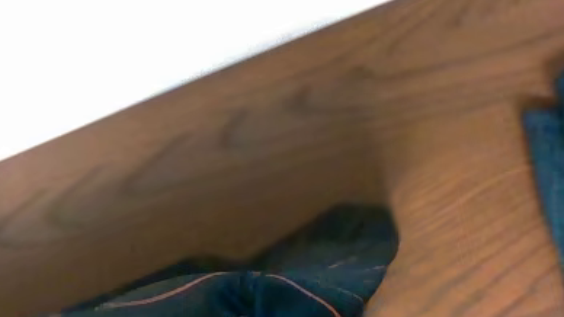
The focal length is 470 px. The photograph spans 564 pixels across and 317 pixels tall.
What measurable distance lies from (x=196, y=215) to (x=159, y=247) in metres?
0.056

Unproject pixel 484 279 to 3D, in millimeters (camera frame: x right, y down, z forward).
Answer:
(183, 109, 432)

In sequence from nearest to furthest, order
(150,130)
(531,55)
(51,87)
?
(531,55), (51,87), (150,130)

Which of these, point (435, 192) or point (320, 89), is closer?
point (435, 192)

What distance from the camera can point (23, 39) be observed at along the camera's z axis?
43.8cm

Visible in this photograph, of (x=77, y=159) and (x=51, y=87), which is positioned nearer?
(x=51, y=87)

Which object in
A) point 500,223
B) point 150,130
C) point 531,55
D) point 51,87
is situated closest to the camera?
point 500,223

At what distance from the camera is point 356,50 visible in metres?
0.531

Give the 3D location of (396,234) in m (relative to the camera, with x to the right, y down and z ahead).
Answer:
(0.111, 0.074, 0.463)

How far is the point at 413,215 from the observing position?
1.522ft

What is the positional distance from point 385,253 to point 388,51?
21.8 centimetres

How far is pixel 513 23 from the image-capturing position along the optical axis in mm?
492

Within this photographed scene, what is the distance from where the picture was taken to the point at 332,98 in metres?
0.522

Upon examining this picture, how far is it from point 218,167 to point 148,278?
0.474 feet

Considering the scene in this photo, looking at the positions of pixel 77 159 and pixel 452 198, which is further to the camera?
pixel 77 159

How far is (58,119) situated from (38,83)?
3.30 inches

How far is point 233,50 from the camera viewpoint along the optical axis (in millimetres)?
542

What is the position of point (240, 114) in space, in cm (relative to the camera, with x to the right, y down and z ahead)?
(-4.8, -5.2, 54.6)

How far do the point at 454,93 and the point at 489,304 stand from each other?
0.676 ft

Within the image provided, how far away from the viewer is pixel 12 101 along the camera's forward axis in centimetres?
51.7

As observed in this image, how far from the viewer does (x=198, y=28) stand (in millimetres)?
491

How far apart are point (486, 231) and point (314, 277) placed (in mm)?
167

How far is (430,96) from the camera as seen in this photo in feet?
1.618
